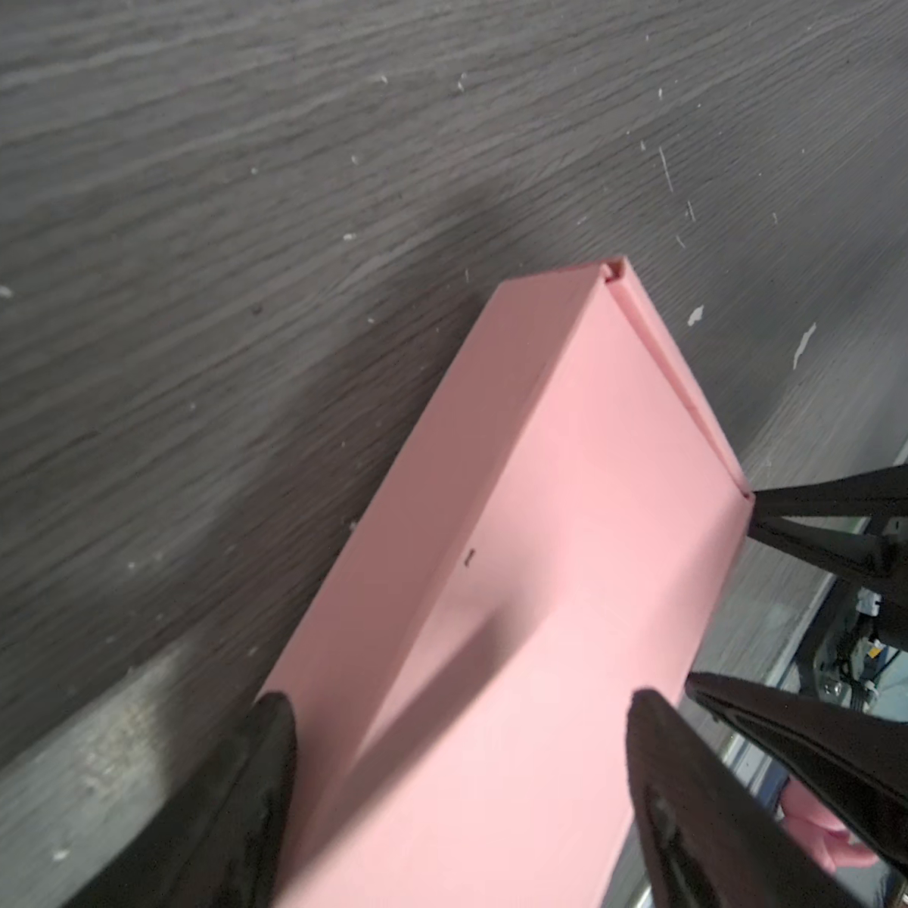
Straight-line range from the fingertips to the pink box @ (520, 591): 1.1 in.
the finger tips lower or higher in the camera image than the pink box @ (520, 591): Lower.
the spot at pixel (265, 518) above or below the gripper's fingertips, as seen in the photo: Above.
